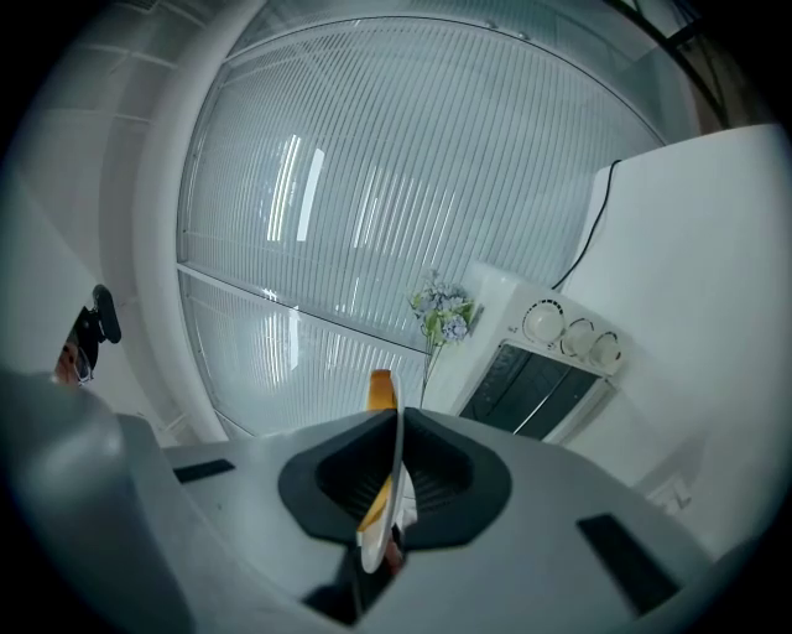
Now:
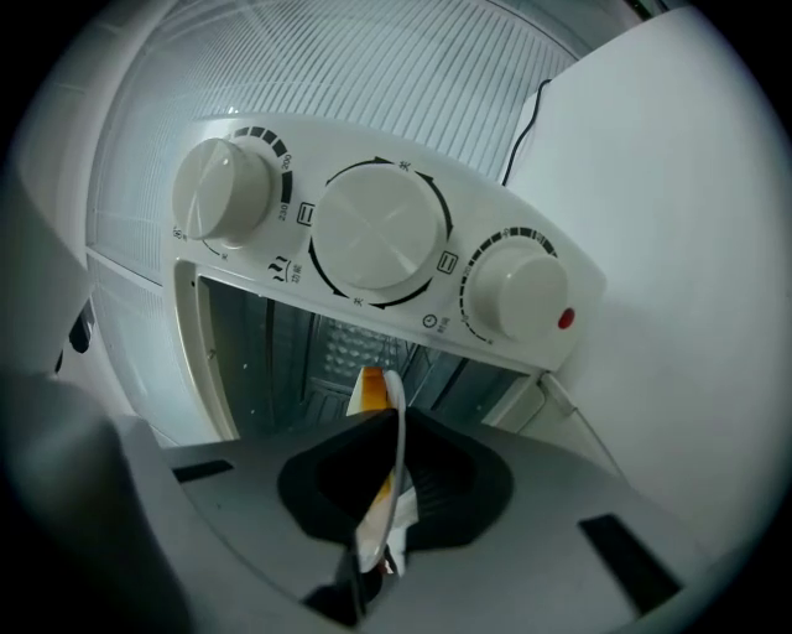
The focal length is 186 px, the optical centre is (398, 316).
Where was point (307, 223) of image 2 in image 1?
[564, 336]
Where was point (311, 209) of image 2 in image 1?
[566, 332]
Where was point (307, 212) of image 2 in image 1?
[565, 333]
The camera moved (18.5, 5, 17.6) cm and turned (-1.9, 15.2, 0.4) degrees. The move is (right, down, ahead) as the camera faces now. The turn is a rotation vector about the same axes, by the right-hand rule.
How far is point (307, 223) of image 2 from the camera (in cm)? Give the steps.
In image 1: (564, 336)
Lens distortion: too large to triangulate
Estimated depth ≈ 6.0 cm
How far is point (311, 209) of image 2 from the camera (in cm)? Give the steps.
In image 1: (566, 332)
Lens distortion: too large to triangulate
Estimated depth ≈ 5.9 cm
